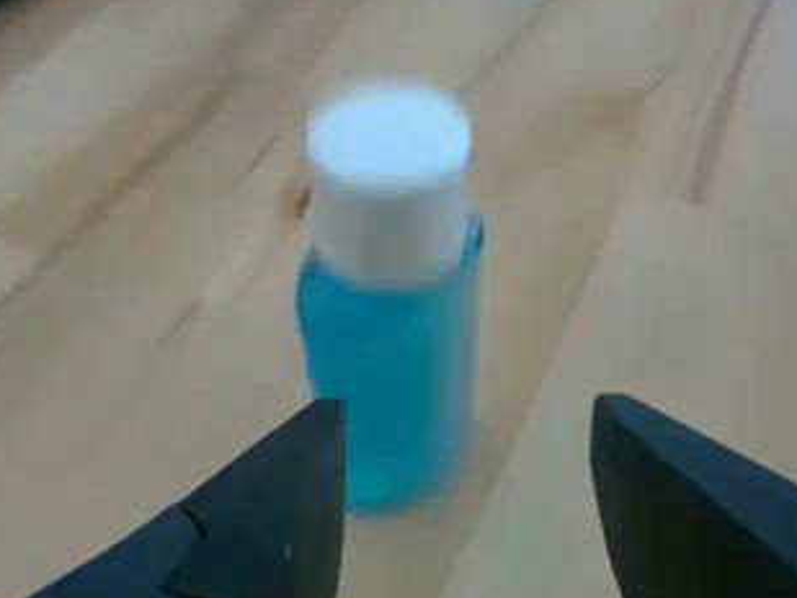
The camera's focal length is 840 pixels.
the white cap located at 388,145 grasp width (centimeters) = 2
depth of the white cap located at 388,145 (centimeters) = 11
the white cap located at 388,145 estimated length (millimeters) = 29
